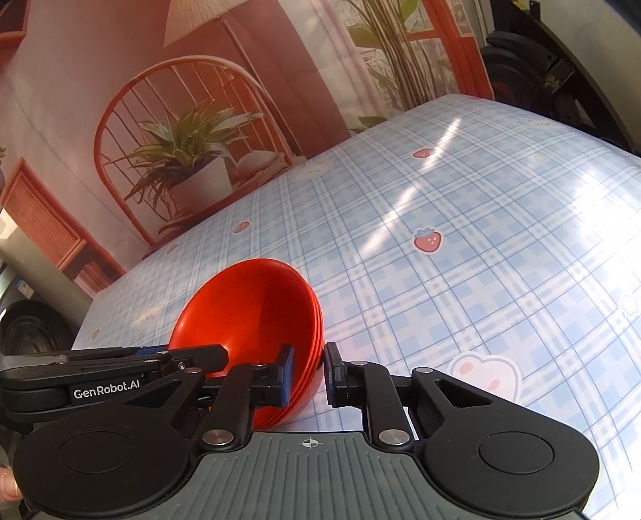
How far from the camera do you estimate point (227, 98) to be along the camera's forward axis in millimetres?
501

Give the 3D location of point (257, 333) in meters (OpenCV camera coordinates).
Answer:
(-0.035, 0.038, 0.198)

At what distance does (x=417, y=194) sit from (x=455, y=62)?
1.615 feet

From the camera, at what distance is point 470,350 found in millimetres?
167

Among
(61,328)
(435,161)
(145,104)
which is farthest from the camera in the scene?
(61,328)

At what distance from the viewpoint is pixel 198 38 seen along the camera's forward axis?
401 mm

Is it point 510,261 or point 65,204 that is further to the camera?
point 65,204

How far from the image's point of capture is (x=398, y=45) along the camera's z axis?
1.521ft

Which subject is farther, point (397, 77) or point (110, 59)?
point (397, 77)

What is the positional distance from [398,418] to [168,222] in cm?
70.8

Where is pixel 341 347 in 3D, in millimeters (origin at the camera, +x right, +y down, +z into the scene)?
(24, 52, 219)

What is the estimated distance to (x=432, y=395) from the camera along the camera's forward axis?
7.1 cm

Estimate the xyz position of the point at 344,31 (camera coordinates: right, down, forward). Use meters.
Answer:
(0.070, -0.494, 0.441)

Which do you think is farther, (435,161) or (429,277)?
(435,161)

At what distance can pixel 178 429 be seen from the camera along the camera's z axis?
0.200 feet

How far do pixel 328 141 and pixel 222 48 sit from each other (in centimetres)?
30.7

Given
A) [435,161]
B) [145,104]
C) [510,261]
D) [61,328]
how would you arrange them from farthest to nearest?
[61,328] → [145,104] → [435,161] → [510,261]

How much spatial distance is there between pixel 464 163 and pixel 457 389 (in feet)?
0.992

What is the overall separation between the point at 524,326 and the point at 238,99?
1.950 feet

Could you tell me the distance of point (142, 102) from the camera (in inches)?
18.00

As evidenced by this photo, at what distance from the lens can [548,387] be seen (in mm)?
123

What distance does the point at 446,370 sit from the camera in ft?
0.546

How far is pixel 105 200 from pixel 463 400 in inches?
29.84
